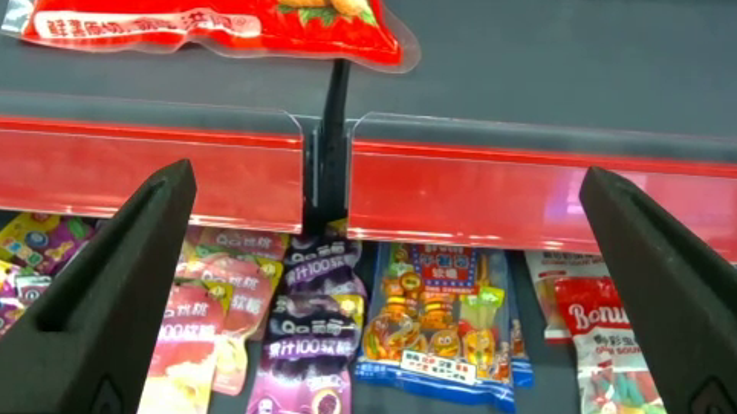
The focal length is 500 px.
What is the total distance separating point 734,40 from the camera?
0.255 m

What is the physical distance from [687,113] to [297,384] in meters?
0.402

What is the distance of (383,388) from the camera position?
50.1 cm

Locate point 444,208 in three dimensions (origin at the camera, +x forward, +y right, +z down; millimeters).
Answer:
(215, 32, 1)

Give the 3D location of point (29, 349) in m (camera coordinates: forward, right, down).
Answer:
(0.070, -0.049, 0.021)

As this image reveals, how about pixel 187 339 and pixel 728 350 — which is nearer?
pixel 728 350

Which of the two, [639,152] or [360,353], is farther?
[360,353]

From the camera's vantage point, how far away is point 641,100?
223 millimetres

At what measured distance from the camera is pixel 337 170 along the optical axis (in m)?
0.209

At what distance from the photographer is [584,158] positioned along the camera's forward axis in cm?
20.4

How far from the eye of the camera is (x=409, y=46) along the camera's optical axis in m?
0.239

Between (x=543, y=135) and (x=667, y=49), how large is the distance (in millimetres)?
100

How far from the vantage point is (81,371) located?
6.8 cm

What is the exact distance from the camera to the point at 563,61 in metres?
0.239

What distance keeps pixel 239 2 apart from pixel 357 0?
0.179 feet

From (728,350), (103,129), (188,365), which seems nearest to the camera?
(728,350)

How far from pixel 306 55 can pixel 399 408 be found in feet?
1.249

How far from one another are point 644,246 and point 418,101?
0.129 meters

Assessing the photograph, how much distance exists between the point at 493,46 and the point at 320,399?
0.372 metres

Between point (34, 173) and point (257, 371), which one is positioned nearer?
point (34, 173)

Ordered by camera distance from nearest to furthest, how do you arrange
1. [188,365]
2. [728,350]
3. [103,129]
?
1. [728,350]
2. [103,129]
3. [188,365]

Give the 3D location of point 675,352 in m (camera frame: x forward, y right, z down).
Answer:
(0.094, 0.057, 0.027)

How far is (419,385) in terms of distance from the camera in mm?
496
